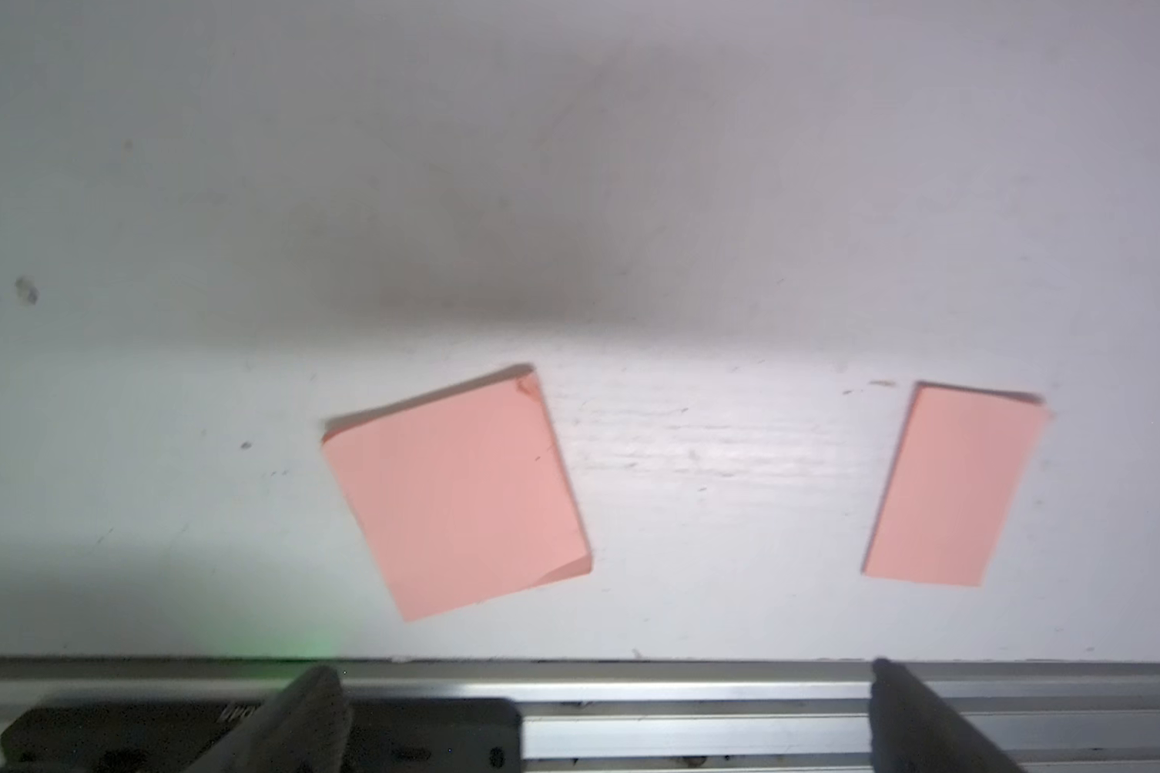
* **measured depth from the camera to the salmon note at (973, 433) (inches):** 8
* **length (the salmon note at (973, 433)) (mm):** 77
